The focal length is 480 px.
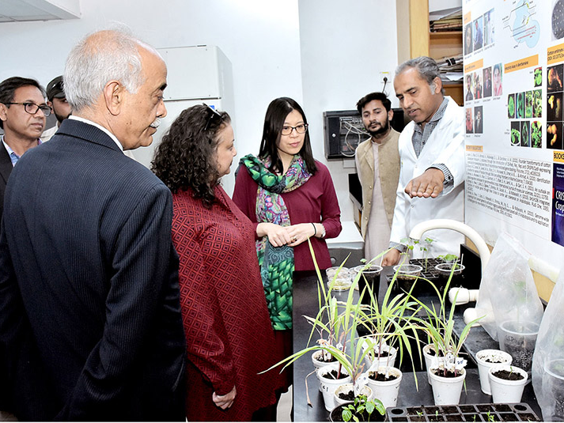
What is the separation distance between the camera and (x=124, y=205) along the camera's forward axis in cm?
93

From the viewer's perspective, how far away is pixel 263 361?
1.71 metres

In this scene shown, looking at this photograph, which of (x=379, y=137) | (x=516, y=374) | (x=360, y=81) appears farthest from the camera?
(x=360, y=81)

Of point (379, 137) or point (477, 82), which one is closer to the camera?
point (477, 82)

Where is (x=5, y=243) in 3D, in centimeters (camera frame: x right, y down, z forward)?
(-65, 7, 115)

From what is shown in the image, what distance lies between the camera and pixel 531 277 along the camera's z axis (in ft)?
3.45

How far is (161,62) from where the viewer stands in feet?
3.69

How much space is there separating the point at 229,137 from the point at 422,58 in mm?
1141

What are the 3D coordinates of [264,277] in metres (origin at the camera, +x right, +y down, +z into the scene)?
(-0.08, 0.29, 2.08)

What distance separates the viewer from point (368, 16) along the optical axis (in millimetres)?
4168

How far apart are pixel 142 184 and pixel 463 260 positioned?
1212 mm

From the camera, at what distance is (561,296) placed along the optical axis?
0.84m

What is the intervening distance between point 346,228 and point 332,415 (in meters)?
3.34

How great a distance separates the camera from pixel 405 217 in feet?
7.87

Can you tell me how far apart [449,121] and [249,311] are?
134 centimetres

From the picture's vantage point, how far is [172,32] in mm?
3751

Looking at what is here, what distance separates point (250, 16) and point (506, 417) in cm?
354

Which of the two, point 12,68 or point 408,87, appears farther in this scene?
point 12,68

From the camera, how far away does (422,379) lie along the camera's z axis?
1.05m

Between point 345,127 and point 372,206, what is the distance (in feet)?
2.86

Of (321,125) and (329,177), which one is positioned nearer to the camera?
(329,177)

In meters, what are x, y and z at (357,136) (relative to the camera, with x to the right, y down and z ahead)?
(0.64, -0.64, 4.03)

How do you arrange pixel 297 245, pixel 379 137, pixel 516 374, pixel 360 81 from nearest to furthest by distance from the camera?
pixel 516 374, pixel 297 245, pixel 379 137, pixel 360 81
